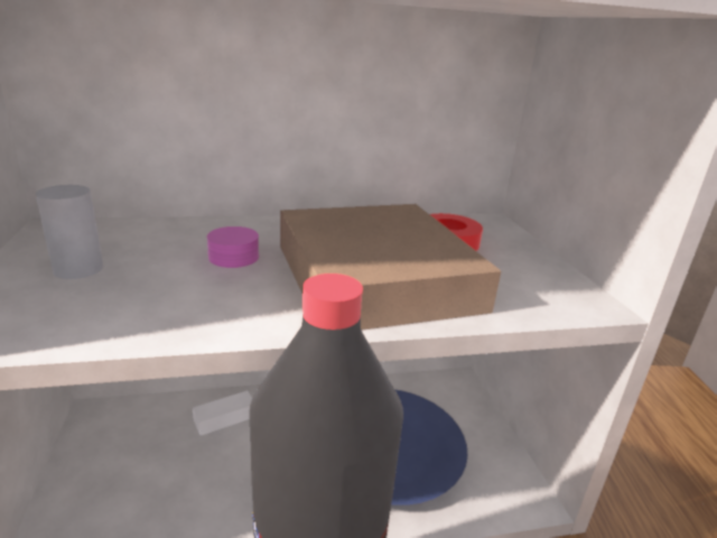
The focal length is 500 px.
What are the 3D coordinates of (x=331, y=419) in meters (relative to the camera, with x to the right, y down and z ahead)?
(-0.014, 0.075, 0.251)

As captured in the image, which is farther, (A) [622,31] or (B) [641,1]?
(A) [622,31]

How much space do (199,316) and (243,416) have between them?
0.848 ft

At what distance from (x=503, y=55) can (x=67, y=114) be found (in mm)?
423

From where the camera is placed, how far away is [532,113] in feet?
1.729

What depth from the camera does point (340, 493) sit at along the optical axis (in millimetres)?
260

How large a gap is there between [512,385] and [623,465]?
0.497 ft

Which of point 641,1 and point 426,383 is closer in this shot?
point 641,1

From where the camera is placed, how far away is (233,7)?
1.460ft

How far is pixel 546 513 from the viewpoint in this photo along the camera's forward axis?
19.25 inches

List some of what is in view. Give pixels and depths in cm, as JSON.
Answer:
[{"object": "cylinder", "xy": [233, 247], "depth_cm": 41.3}, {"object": "bottle", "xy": [325, 426], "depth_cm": 25.1}, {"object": "box", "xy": [391, 261], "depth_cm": 36.5}, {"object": "block", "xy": [222, 413], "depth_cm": 55.6}]

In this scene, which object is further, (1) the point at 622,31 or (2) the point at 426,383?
(2) the point at 426,383

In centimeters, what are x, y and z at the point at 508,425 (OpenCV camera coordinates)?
(17.7, 18.5, 59.6)

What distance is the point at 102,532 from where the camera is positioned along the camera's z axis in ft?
1.447

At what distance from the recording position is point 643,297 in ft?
1.272

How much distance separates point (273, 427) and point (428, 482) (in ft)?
0.973

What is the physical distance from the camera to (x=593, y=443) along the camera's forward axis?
17.75 inches

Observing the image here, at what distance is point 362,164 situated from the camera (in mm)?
533
